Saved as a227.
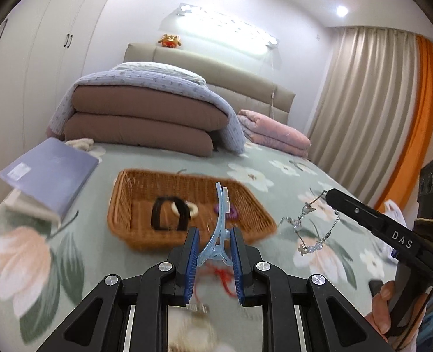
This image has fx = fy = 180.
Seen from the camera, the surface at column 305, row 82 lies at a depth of 6.3 feet.
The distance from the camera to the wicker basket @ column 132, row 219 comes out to 1.0 feet.
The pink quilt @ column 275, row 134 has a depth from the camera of 4.4 feet.
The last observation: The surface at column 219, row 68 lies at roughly 5.0 feet from the camera.
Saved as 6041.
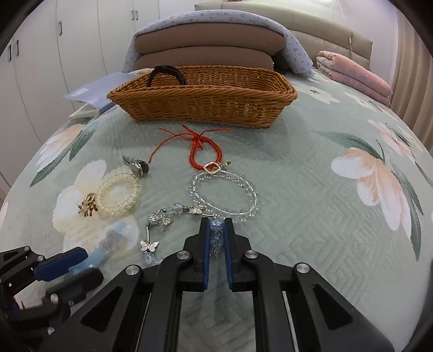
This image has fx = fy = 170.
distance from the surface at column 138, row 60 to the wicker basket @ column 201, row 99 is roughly 2.3 feet
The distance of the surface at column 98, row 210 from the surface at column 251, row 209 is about 0.5 feet.
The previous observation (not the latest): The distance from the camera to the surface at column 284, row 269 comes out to 1.0 feet.
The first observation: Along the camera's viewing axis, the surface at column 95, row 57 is 4.1 feet out.
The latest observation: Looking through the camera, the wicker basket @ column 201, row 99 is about 0.6 feet away.
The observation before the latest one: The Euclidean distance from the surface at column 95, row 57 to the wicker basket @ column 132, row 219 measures 6.4 feet.
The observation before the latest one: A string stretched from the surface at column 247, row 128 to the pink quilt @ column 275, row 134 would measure 0.8 feet.
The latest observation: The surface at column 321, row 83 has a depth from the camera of 1.9 feet.
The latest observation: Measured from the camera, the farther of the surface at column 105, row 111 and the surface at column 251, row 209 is the surface at column 105, row 111.
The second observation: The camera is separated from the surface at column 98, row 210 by 0.4 feet.
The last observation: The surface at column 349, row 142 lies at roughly 0.7 feet from the camera.
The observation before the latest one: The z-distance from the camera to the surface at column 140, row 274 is 0.7 feet.
